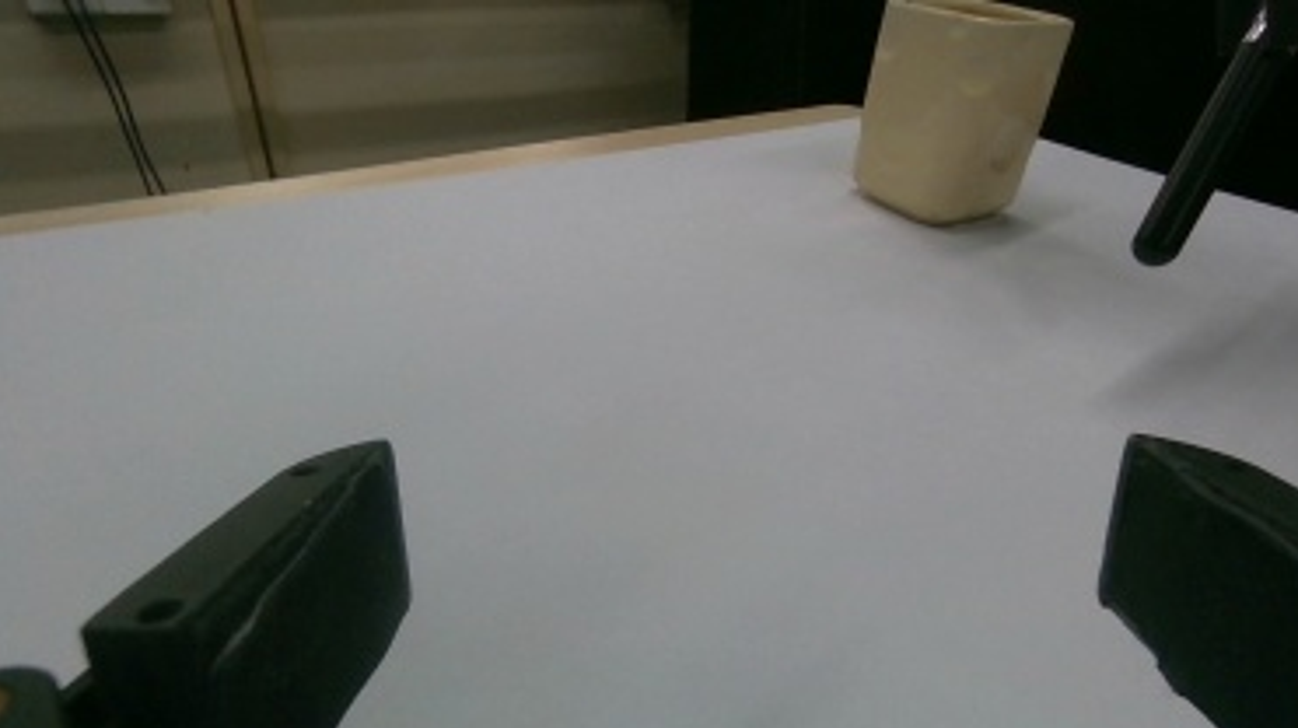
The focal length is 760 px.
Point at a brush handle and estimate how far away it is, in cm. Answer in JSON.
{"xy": [1198, 148], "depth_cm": 27.1}
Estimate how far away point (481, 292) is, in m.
0.329
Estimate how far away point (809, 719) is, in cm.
17.3
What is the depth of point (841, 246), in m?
0.403
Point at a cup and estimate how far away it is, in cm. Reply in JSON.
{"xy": [960, 110], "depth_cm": 39.7}
